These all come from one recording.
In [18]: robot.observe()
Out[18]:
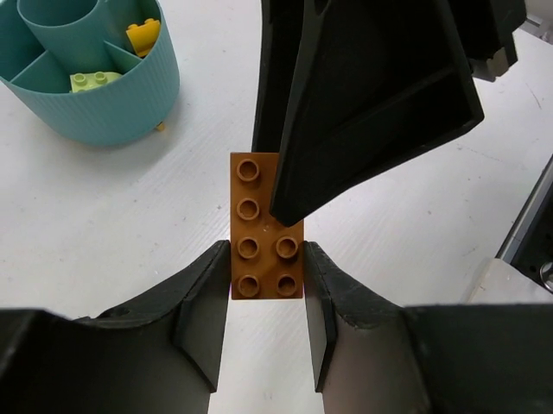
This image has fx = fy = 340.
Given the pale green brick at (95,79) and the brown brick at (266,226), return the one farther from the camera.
The pale green brick.
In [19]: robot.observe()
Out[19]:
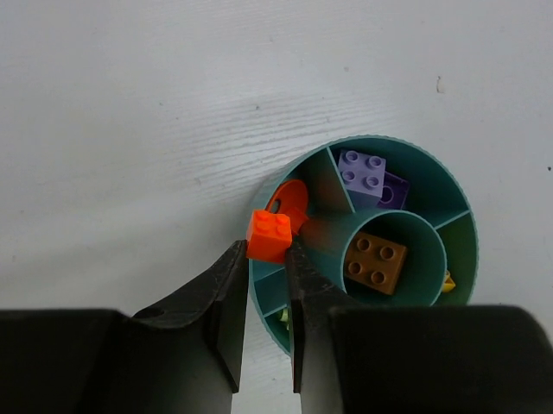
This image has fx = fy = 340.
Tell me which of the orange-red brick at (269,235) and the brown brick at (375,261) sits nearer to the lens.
The orange-red brick.
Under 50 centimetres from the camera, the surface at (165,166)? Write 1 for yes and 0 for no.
1
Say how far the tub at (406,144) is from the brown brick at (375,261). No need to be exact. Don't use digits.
Seven centimetres.
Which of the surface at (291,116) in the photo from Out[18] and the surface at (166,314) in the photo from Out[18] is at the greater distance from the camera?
The surface at (291,116) in the photo from Out[18].
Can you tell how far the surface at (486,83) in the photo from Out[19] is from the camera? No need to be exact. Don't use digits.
Thirty-two centimetres.
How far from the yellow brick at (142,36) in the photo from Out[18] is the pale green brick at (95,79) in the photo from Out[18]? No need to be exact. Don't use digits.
Six centimetres.
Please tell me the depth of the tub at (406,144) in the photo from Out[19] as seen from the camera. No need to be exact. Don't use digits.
Twenty centimetres.
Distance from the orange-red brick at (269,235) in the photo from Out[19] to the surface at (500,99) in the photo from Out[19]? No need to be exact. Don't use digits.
Thirty-one centimetres.
